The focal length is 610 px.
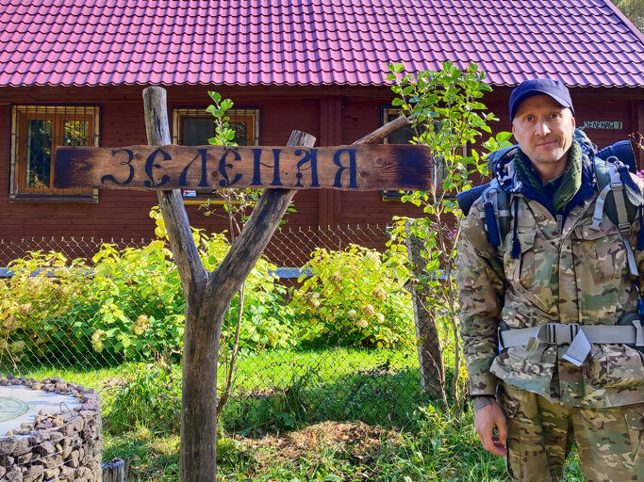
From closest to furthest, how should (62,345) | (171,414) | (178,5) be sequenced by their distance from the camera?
(171,414) < (62,345) < (178,5)

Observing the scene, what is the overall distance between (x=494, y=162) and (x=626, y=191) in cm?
51

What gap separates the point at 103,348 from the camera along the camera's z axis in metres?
5.96

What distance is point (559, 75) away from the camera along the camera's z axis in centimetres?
962

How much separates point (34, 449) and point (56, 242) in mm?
6836

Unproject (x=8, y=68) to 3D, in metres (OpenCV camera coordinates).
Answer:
(-4.83, -2.66, 8.90)

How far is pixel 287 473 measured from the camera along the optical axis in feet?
12.5

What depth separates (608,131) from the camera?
10256 mm

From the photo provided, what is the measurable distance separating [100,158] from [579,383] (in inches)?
81.2

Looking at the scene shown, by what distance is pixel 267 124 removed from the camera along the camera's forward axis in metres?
9.71

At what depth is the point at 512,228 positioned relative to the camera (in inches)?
91.2

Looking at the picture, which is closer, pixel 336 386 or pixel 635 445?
pixel 635 445

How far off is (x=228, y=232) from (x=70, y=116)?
3.32 m

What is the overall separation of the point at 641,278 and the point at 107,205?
849 cm

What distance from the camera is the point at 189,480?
103 inches

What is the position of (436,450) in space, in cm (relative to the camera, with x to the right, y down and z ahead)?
(72, 132, 399)

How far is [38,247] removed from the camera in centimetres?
919

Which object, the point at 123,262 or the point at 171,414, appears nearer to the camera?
the point at 171,414

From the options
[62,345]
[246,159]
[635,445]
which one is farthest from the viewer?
[62,345]

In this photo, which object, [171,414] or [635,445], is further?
[171,414]

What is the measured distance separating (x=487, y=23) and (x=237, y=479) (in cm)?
969

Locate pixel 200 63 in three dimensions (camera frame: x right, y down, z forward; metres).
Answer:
(-1.94, -2.83, 9.39)

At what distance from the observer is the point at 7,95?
9.08m
